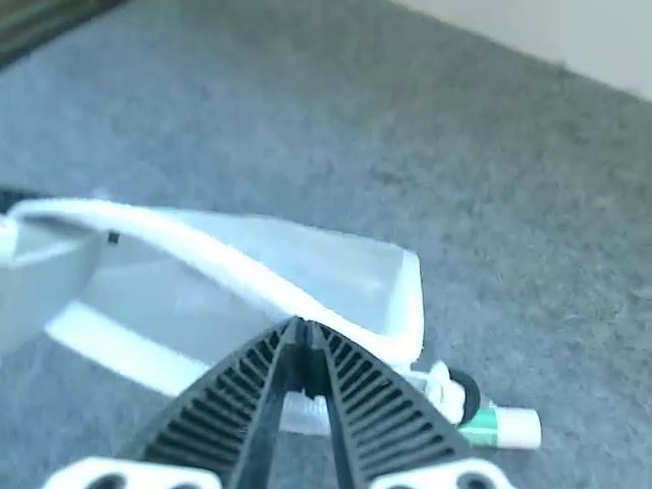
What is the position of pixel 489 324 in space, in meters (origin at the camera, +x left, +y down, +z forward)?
(-0.086, 0.045, 0.260)

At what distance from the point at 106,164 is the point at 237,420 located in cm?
30.4

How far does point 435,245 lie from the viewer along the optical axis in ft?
0.934

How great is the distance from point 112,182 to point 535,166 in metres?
0.293

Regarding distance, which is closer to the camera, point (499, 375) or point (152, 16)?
point (499, 375)

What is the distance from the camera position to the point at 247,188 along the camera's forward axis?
317 millimetres

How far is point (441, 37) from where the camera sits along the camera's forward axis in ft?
1.201

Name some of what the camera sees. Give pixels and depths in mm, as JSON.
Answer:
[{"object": "white stick", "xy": [498, 429], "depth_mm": 227}]

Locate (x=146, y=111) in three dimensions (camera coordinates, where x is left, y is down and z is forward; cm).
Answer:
(15.0, -10.5, 36.1)

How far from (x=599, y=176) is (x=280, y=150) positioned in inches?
8.39

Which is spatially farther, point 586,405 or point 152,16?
point 152,16

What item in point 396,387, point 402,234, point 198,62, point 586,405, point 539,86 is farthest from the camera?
point 198,62

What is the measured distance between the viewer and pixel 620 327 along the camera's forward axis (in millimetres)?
252

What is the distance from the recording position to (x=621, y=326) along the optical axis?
0.828ft

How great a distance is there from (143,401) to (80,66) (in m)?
0.297

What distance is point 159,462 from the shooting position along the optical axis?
0.079m

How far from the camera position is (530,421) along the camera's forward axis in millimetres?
227

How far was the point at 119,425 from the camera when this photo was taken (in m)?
0.253
